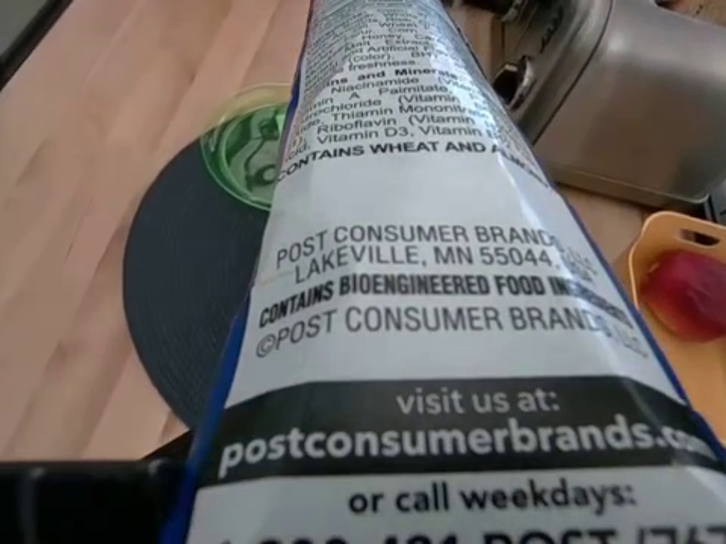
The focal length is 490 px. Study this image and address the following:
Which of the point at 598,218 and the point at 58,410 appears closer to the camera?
the point at 58,410

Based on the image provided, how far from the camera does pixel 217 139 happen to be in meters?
0.469

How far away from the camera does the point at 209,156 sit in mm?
458

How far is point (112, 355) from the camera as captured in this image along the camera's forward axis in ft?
1.192

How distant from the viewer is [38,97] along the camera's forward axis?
0.455 meters

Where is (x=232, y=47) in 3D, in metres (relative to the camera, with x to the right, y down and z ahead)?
(-0.143, -0.245, 0.538)

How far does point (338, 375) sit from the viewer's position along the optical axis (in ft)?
0.195

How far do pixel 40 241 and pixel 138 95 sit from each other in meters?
0.176

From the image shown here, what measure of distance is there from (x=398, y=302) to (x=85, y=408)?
35.3 centimetres

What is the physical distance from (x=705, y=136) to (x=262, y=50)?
1.503 feet

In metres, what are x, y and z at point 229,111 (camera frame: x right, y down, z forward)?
(-0.134, -0.161, 0.495)

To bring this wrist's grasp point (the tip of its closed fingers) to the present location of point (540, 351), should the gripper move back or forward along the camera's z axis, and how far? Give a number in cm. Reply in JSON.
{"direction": "back", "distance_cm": 4.7}

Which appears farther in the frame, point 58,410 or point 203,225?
point 203,225

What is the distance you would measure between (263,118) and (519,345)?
1.567 feet

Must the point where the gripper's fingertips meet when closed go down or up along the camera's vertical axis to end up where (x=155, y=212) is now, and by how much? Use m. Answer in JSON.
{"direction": "up", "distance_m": 0.070}

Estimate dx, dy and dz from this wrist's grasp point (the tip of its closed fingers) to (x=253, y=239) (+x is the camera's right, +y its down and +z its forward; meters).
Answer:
(-0.108, -0.047, 0.320)

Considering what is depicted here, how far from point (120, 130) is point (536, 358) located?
488 millimetres

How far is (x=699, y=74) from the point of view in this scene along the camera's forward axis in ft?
1.338

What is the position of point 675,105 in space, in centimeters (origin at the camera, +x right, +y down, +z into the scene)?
(27.8, -14.9, 42.9)

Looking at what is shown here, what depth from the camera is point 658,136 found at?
0.457m

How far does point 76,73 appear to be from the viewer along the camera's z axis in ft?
1.567

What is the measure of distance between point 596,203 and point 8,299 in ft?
1.837

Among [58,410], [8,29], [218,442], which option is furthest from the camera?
[8,29]

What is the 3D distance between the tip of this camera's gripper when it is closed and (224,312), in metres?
0.310

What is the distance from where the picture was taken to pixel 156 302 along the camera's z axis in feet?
1.265

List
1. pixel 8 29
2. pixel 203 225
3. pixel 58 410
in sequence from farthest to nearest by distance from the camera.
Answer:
pixel 8 29, pixel 203 225, pixel 58 410

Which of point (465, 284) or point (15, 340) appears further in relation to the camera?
point (15, 340)
